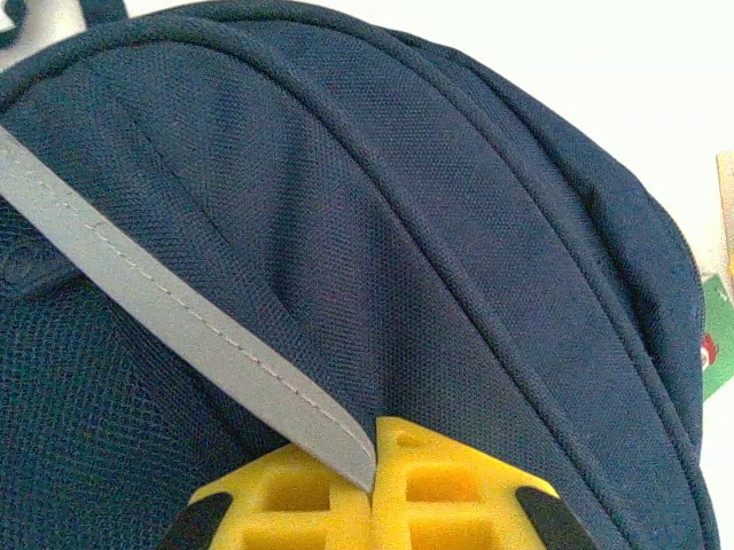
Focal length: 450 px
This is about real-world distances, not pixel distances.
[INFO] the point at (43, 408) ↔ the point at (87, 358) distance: 0.011 meters
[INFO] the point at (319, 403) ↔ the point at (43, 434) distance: 0.050 meters
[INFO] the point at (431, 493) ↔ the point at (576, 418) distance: 0.065 meters
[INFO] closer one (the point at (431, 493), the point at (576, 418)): The point at (431, 493)
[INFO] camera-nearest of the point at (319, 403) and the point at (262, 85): The point at (319, 403)
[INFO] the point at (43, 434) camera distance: 0.076 meters
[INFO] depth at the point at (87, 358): 0.079 meters
